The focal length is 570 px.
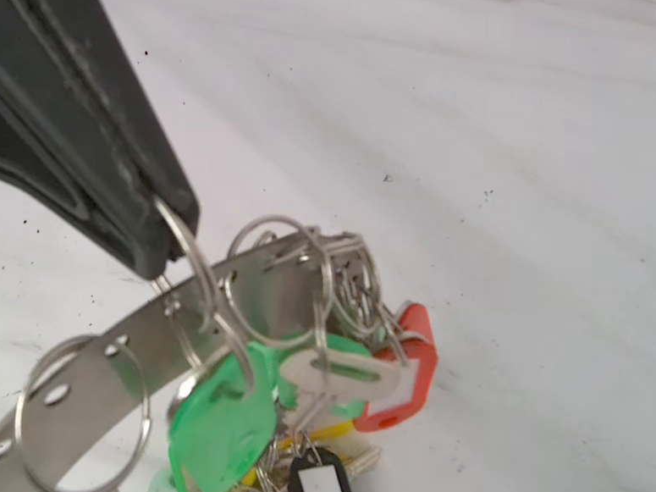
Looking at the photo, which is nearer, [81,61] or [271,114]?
[81,61]

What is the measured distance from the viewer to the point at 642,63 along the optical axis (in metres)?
0.36

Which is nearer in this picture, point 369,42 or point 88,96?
point 88,96

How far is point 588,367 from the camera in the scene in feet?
0.90

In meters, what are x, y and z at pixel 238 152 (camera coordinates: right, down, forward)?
(-0.056, -0.052, 0.335)

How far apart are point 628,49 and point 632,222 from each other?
11.0 cm

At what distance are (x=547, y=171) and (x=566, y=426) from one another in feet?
0.41

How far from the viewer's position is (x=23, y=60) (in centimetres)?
6.6

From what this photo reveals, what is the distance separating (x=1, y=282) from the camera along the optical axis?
0.947ft

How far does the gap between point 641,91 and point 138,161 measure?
342 millimetres

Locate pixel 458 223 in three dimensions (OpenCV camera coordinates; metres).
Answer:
(0.061, -0.010, 0.311)

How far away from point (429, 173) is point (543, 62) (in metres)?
0.10

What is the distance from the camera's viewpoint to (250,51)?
1.239 ft

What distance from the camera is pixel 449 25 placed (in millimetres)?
383

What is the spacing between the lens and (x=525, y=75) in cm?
36.1

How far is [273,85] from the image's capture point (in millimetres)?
361

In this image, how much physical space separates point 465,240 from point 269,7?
0.21 m

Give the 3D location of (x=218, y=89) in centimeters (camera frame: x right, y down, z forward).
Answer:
(-7.2, -9.3, 36.1)

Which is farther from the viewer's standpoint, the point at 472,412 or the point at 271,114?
the point at 271,114

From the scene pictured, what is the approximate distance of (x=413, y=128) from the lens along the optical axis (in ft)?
1.13

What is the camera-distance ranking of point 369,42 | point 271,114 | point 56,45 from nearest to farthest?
point 56,45 → point 271,114 → point 369,42

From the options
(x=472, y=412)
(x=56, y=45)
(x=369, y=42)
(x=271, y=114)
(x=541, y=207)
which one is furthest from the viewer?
(x=369, y=42)

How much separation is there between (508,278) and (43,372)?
251mm
